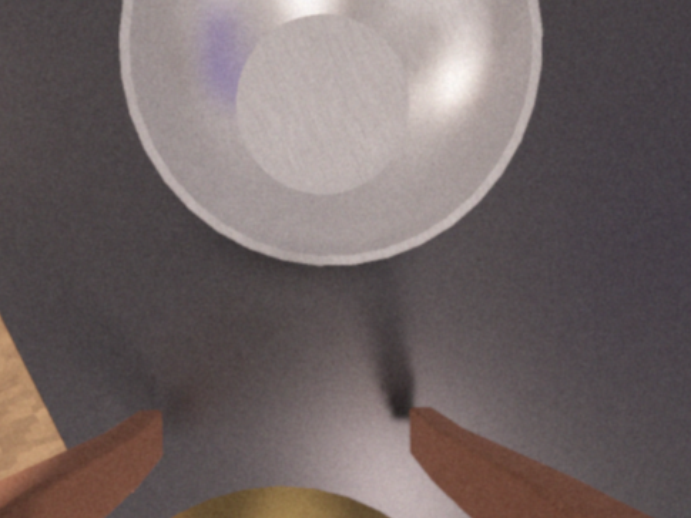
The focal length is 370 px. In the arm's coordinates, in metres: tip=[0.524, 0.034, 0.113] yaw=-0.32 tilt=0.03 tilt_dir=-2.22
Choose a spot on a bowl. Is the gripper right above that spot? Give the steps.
Bowl: at (331, 98)
Spot straight below the gripper: (287, 419)
Error right in the picture ~ 0.019 m
Error up in the picture ~ 0.136 m
Picture right, in the arm's axes = (cos(yaw), sin(yaw)) = (cos(-0.32), sin(-0.32)) = (0.949, -0.315)
Picture up, in the arm's axes = (-sin(yaw), cos(yaw)) = (0.315, 0.949)
Move = error right * picture right + error up * picture up = 0.019 * (0.949, -0.315) + 0.136 * (0.315, 0.949) = (0.061, 0.123) m
New position = tip + move = (0.524, 0.034) + (0.061, 0.123) = (0.585, 0.157) m
Distance to move = sqrt(0.061**2 + 0.123**2) = 0.137 m
Lined up (within 0.02 m)? 0.137 >= 0.02, so no
